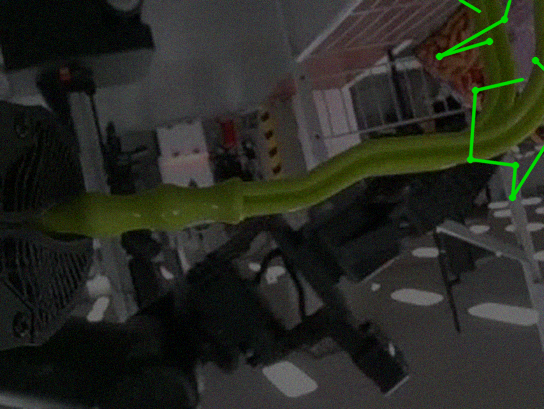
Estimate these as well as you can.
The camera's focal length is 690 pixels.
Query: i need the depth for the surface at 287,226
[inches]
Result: 20.9 inches.
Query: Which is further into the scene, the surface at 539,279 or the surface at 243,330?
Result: The surface at 539,279.
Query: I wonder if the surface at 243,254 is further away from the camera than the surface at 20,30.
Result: No.
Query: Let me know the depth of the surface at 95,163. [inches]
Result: 114.9 inches.
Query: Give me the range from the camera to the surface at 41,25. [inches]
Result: 107.2 inches.
